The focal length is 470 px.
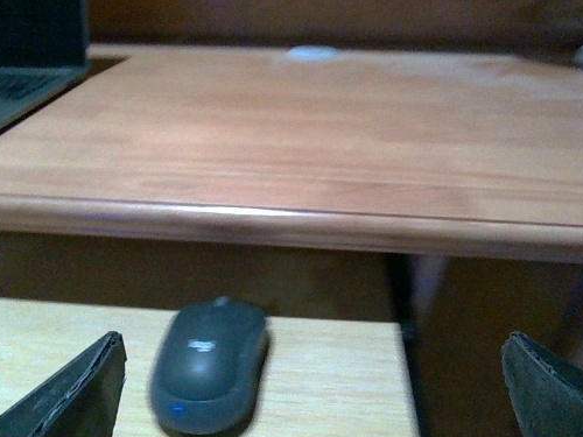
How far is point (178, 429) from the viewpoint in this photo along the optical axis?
22.3cm

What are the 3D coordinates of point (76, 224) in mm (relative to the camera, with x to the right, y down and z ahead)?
(-133, 4, 281)

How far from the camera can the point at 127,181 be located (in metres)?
0.31

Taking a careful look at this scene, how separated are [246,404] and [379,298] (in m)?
0.14

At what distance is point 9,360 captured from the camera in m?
0.27

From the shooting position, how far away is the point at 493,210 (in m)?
0.29

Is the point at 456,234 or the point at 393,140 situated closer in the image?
the point at 456,234

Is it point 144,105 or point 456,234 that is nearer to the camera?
point 456,234

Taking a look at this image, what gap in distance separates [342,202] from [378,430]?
134mm

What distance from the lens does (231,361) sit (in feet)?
0.80

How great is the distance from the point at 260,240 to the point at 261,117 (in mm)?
185

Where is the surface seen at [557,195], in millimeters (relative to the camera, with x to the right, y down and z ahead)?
(174, -15, 310)

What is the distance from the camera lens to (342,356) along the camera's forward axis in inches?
11.28

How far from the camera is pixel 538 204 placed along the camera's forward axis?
0.30 meters

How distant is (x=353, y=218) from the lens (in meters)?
0.28

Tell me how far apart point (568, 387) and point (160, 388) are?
0.650 ft
